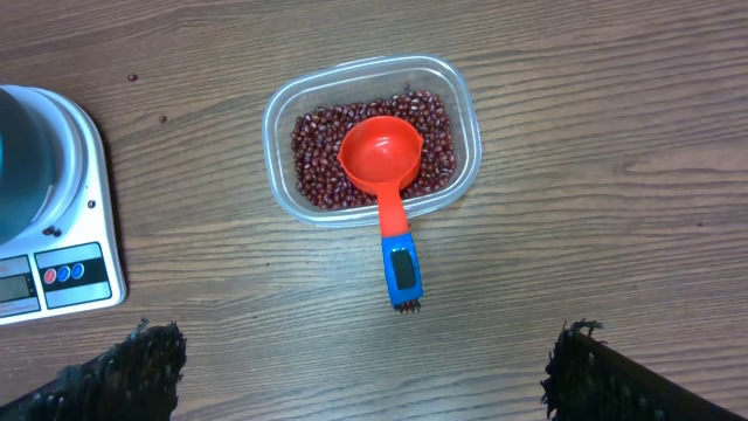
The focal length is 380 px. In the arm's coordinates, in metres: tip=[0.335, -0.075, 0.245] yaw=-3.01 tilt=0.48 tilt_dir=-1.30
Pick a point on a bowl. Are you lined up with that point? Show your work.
Bowl: pixel (359, 81)
Spot straight below the gripper: (388, 271)
Gap right in the image ≈ -0.024 m
Gap up in the image ≈ 0.141 m
Image right, in the arm's axes = (cos(yaw), sin(yaw)) = (cos(-3.01), sin(-3.01)) = (-0.991, -0.131)
Image up, in the arm's axes = (-sin(yaw), cos(yaw)) = (0.131, -0.991)
Move = gap right × image right + gap up × image up = -0.024 × (-0.991, -0.131) + 0.141 × (0.131, -0.991) = (0.042, -0.137) m
Target = tip + move = (0.335, -0.075) + (0.042, -0.137) = (0.377, -0.212) m
Distance to move = √(0.042² + (-0.137)²) = 0.143 m
Lined up (within 0.02 m)? 0.143 ≥ 0.02, so no
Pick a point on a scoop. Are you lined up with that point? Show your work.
Scoop: pixel (382, 142)
Spot straight below the gripper: (388, 271)
Gap right in the image ≈ -0.007 m
Gap up in the image ≈ 0.101 m
Image right, in the arm's axes = (cos(yaw), sin(yaw)) = (cos(-3.01), sin(-3.01)) = (-0.991, -0.131)
Image up, in the arm's axes = (-sin(yaw), cos(yaw)) = (0.131, -0.991)
Move = gap right × image right + gap up × image up = -0.007 × (-0.991, -0.131) + 0.101 × (0.131, -0.991) = (0.020, -0.099) m
Target = tip + move = (0.335, -0.075) + (0.020, -0.099) = (0.355, -0.174) m
Distance to move = √(0.020² + (-0.099)²) = 0.101 m
Lined up (within 0.02 m)? 0.101 ≥ 0.02, so no
